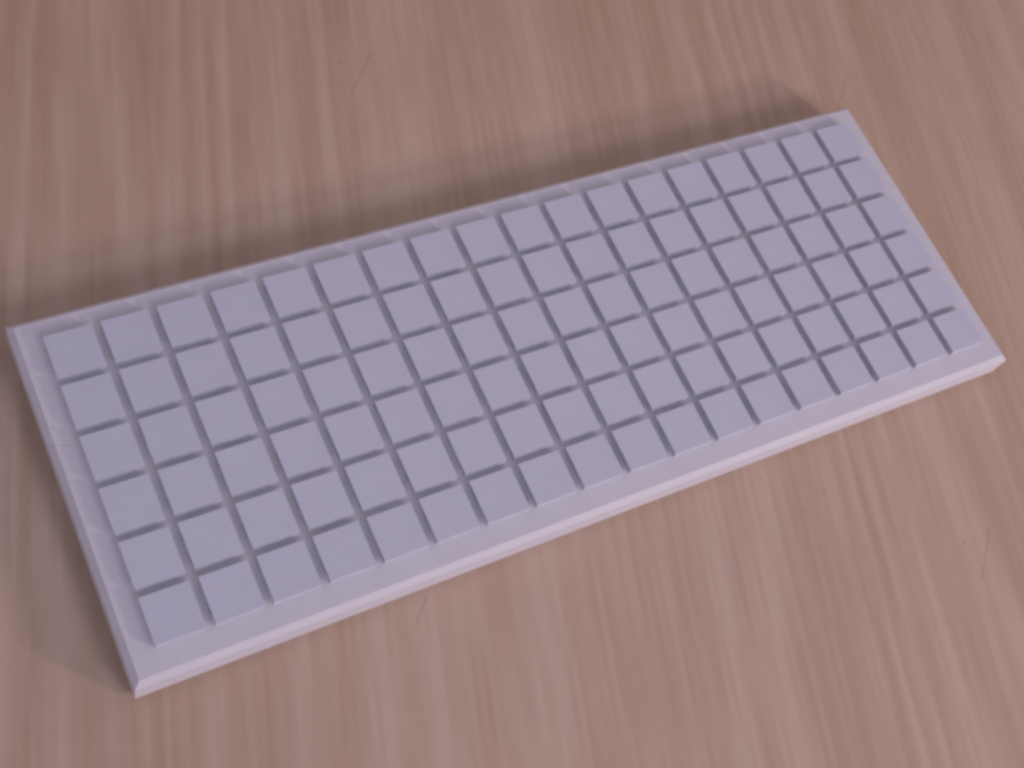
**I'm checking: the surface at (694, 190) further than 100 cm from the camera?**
no

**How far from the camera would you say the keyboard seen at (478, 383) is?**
47.2 cm

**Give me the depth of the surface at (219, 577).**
41.8 cm

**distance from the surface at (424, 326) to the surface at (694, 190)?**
13.2 cm

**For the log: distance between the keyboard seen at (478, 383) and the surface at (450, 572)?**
6.9 cm

